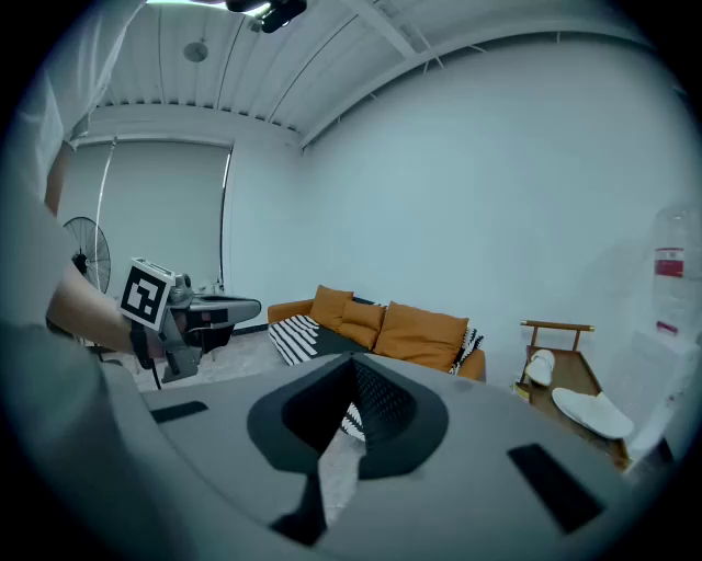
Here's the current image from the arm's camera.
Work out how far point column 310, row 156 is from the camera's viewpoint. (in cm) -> 230.5 cm.
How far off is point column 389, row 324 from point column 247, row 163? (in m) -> 2.741 m.
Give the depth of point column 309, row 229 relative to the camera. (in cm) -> 219.9 cm.
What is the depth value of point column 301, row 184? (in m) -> 2.441 m.
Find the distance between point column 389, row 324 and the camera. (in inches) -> 43.5 in.
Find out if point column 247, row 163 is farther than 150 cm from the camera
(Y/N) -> Y.
